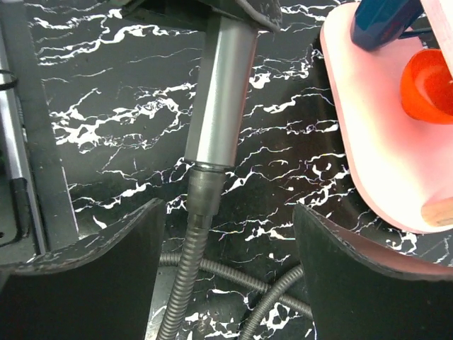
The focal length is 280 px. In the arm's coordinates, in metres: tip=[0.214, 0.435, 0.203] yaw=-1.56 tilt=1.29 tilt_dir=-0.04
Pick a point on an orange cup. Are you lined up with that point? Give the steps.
Orange cup: at (427, 81)
Going straight down, the gripper lands at: (204, 254)
Gap right in the picture ≈ 0.301 m
Gap up in the picture ≈ 0.228 m
Picture right, in the arm's axes = (cos(yaw), sin(yaw)) = (cos(-1.56), sin(-1.56)) = (0.011, -1.000)
Picture up, in the arm's axes = (-sin(yaw), cos(yaw)) = (1.000, 0.011)
Move = gap right × picture right + gap up × picture up = 0.301 × (0.011, -1.000) + 0.228 × (1.000, 0.011) = (0.231, -0.298) m
New position = tip + move = (0.214, 0.435) + (0.231, -0.298) = (0.445, 0.137) m
Length of the move = √(0.231² + (-0.298)²) = 0.377 m
Lined up (within 0.02 m)? 0.377 ≥ 0.02, so no
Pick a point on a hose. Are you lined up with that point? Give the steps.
Hose: at (294, 274)
Going straight down, the gripper lands at: (204, 254)
Gap right in the picture ≈ 0.098 m
Gap up in the picture ≈ -0.022 m
Picture right, in the arm's axes = (cos(yaw), sin(yaw)) = (cos(-1.56), sin(-1.56)) = (0.011, -1.000)
Picture up, in the arm's axes = (-sin(yaw), cos(yaw)) = (1.000, 0.011)
Move = gap right × picture right + gap up × picture up = 0.098 × (0.011, -1.000) + (-0.022) × (1.000, 0.011) = (-0.021, -0.098) m
New position = tip + move = (0.214, 0.435) + (-0.021, -0.098) = (0.193, 0.337) m
Length of the move = √((-0.021)² + (-0.098)²) = 0.100 m
Lined up (within 0.02 m)? 0.100 ≥ 0.02, so no
